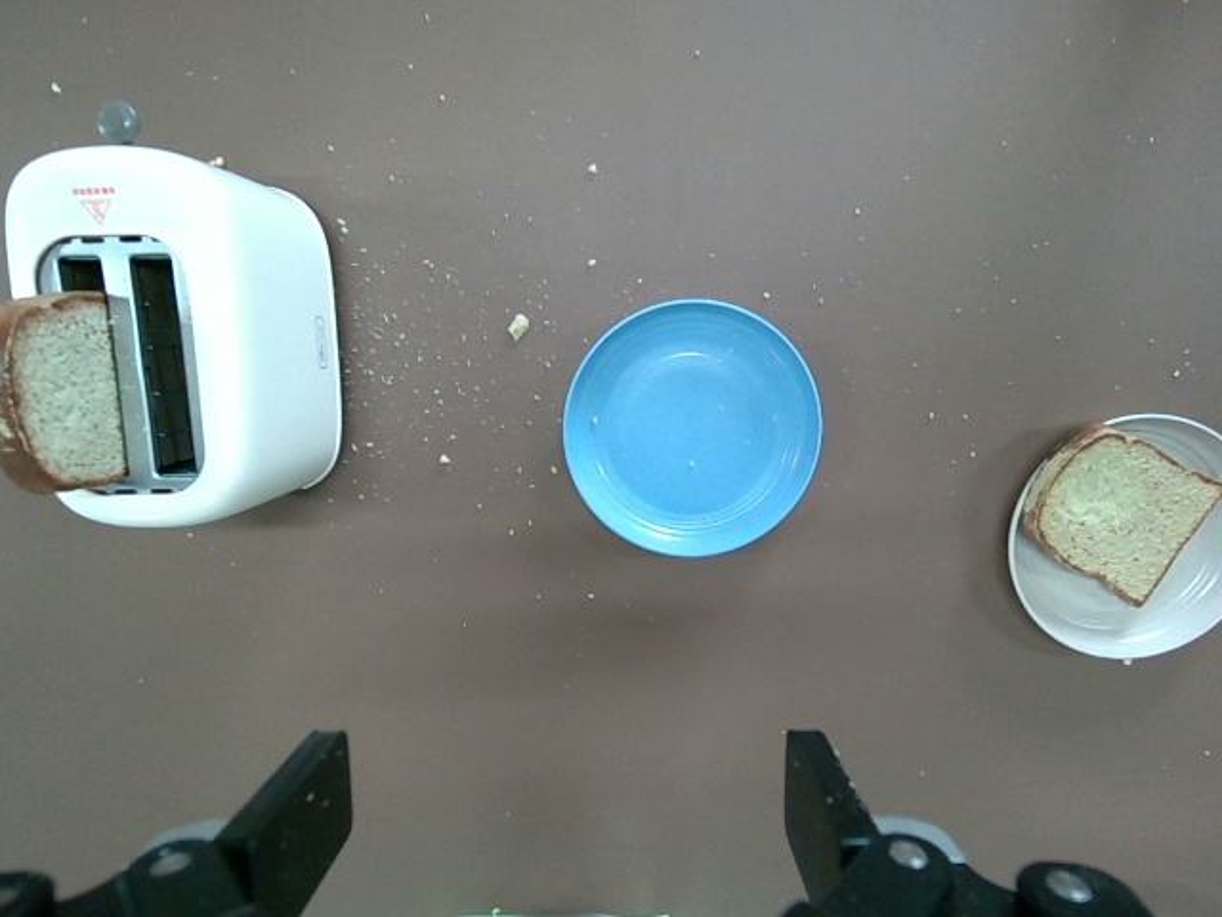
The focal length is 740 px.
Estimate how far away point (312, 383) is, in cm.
52.8
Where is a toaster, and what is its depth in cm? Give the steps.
Position in the image: (210, 262)
Edges: (158, 149), (195, 522)
Span in pixels = √((195 - 158)² + (522 - 149)²) = 375 px
True span ≈ 21.5 cm
Depth = focal length × true span / span in pixels = 740 × 21.5 / 375 = 42.4 cm
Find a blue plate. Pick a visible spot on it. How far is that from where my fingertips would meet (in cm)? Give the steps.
Where the fingertips would meet: pixel (570, 746), depth ≈ 16.4 cm
Blue plate: pixel (694, 415), depth ≈ 58.2 cm
Forward = object depth - fingertip depth = 58.2 - 16.4 = 41.8 cm
Right of the fingertips ≈ 7.1 cm
Down from the fingertips ≈ -10.2 cm
Straight-line distance = √(forward² + right² + down²) = √(41.8² + 7.1² + (-10.2)²) = 43.6 cm
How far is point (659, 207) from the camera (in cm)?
56.2
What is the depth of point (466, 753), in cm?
64.1
